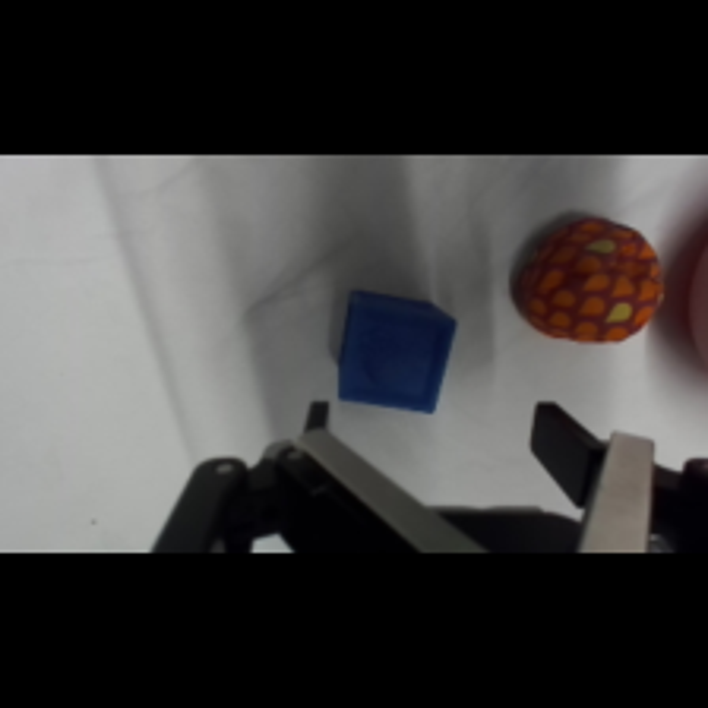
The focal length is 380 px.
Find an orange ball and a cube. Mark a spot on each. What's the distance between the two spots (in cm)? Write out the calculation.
Orange ball: at (589, 279), depth ~ 20.0 cm
Cube: at (396, 352), depth ~ 20.7 cm
Gap across the image ~ 10.7 cm
Depth gap = 20.7 - 20.0 = 0.7 cm
Total distance = sqrt(gap across the image**2 + depth gap**2) = sqrt(10.7**2 + 0.7**2) = 10.7 cm
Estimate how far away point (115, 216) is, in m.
0.23
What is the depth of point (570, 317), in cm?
21.3
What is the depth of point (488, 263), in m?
0.24
